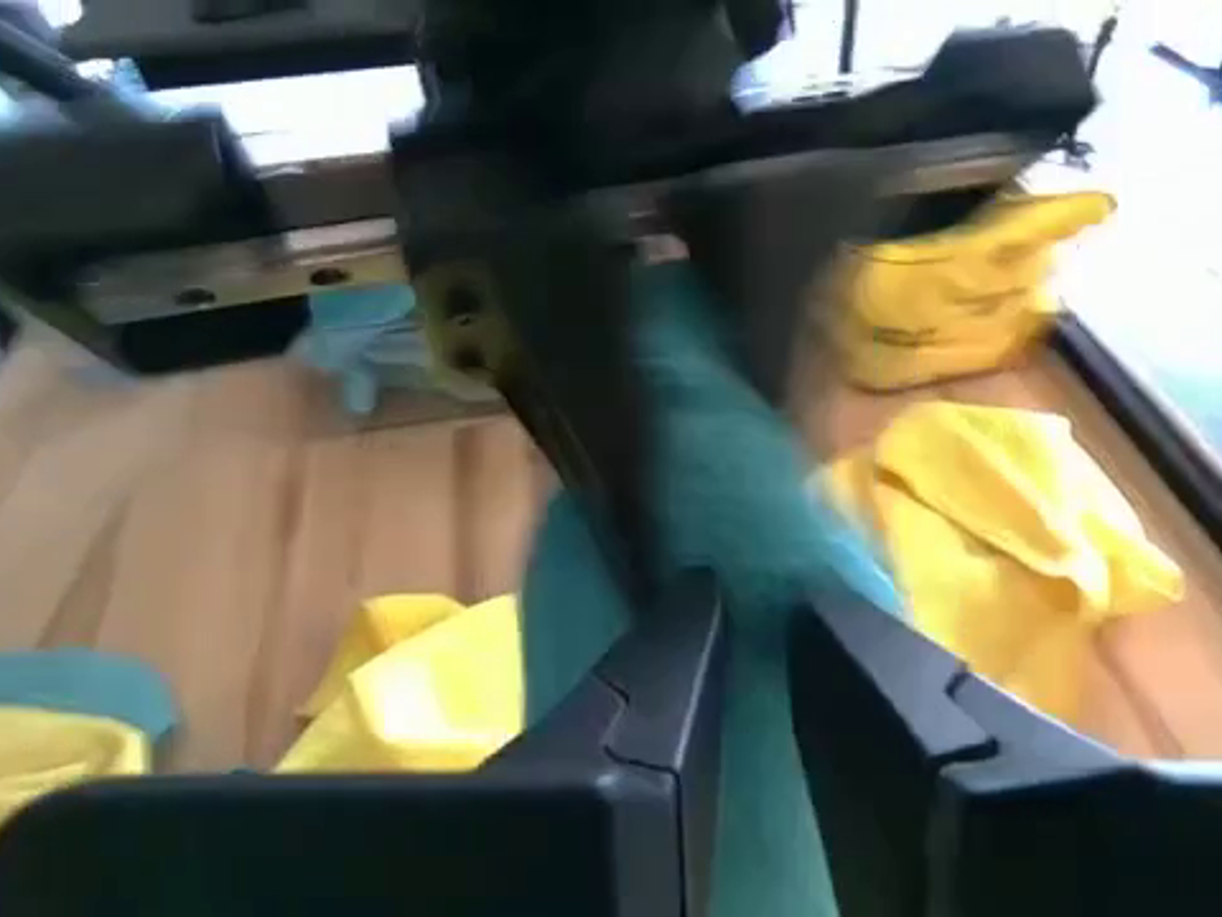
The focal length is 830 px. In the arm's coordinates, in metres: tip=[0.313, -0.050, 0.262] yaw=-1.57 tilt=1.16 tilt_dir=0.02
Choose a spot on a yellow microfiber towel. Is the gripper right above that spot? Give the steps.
Yellow microfiber towel: at (1001, 518)
Where the gripper would land: below the image
Offset right in the image: about 0.146 m
Offset up in the image: about 0.224 m
Image right, in the arm's axes = (cos(yaw), sin(yaw)) = (cos(-1.57), sin(-1.57)) = (0.001, -1.000)
Image up, in the arm's axes = (-sin(yaw), cos(yaw)) = (1.000, 0.001)
Move = offset right * image right + offset up * image up = 0.146 * (0.001, -1.000) + 0.224 * (1.000, 0.001) = (0.224, -0.146) m
Target = tip + move = (0.313, -0.050) + (0.224, -0.146) = (0.537, -0.196) m
Length of the move = sqrt(0.224^2 + (-0.146)^2) = 0.267 m
Lined up (within 0.02 m)? 0.267 >= 0.02, so no
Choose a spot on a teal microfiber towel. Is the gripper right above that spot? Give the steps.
Teal microfiber towel: at (95, 683)
Where the gripper would land: below the image
Offset right in the image: about -0.296 m
Offset up in the image: about 0.135 m
Image right, in the arm's axes = (cos(yaw), sin(yaw)) = (cos(-1.57), sin(-1.57)) = (0.001, -1.000)
Image up, in the arm's axes = (-sin(yaw), cos(yaw)) = (1.000, 0.001)
Move = offset right * image right + offset up * image up = -0.296 * (0.001, -1.000) + 0.135 * (1.000, 0.001) = (0.135, 0.296) m
Target = tip + move = (0.313, -0.050) + (0.135, 0.296) = (0.448, 0.246) m
Length of the move = sqrt(0.135^2 + 0.296^2) = 0.325 m
Lined up (within 0.02 m)? 0.325 >= 0.02, so no
